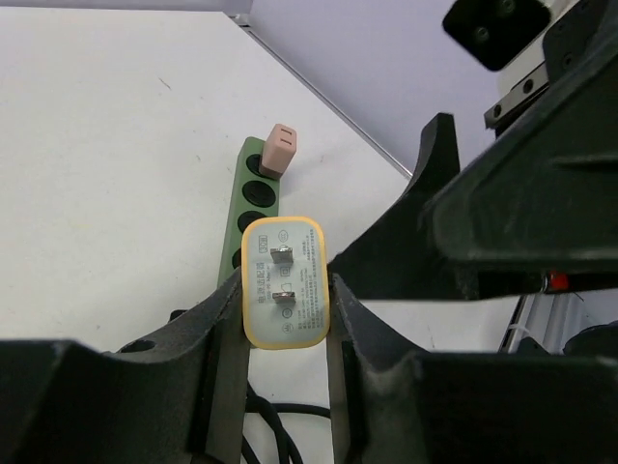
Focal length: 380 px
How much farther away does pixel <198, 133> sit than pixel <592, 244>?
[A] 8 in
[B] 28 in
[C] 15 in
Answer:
C
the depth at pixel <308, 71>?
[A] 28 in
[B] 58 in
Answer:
A
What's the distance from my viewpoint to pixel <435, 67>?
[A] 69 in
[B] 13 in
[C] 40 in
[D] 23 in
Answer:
D
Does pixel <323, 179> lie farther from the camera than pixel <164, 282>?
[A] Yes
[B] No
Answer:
A
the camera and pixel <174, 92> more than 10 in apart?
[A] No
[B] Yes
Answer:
B
